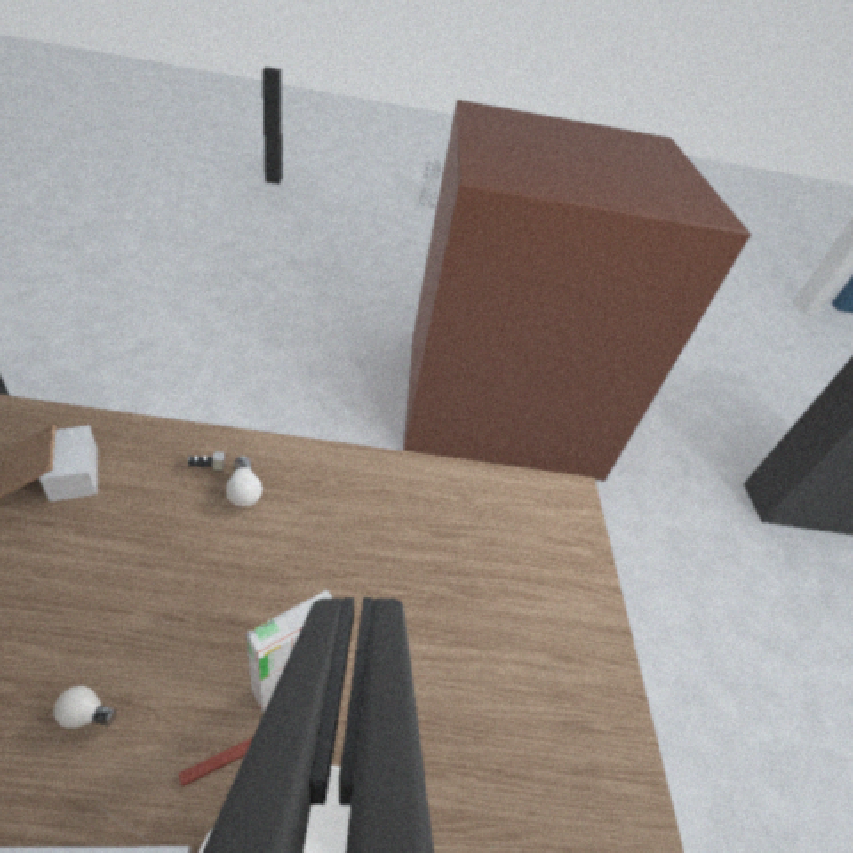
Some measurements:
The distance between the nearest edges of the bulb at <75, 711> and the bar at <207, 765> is 6.0 centimeters.
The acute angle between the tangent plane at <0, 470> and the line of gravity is 62 degrees.
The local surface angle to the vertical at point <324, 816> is 64 degrees.
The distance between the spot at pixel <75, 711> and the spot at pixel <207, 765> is 9.8 centimeters.
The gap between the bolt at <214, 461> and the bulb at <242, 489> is 1.1 centimeters.
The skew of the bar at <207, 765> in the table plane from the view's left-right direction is 30 degrees.
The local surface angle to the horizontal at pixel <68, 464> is 1 degree.
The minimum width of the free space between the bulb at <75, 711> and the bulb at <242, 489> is 19.0 centimeters.
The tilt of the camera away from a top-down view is 47 degrees.
